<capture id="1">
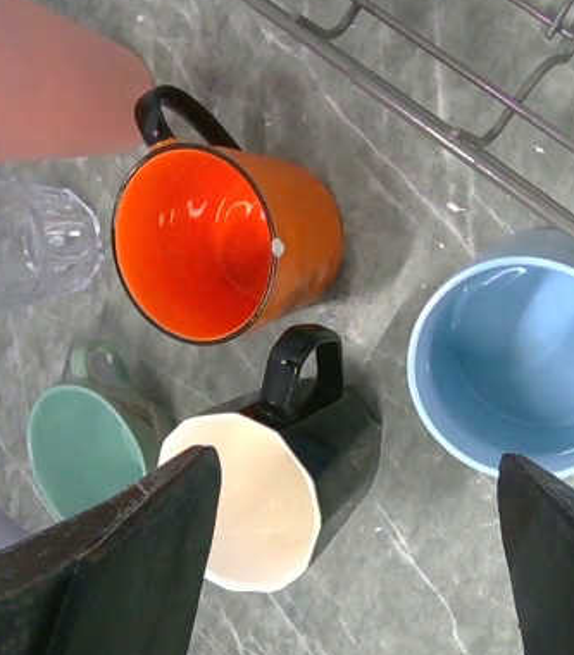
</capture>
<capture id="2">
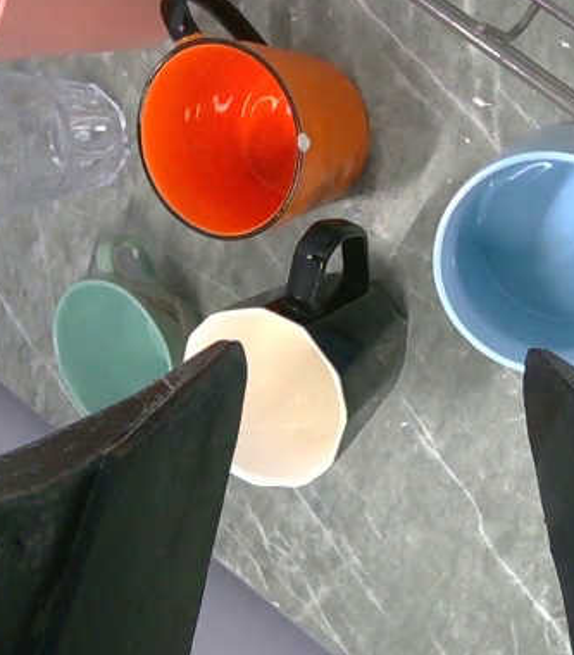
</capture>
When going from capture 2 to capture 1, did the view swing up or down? up
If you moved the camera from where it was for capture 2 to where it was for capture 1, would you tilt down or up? up
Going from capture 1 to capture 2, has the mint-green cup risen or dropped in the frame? risen
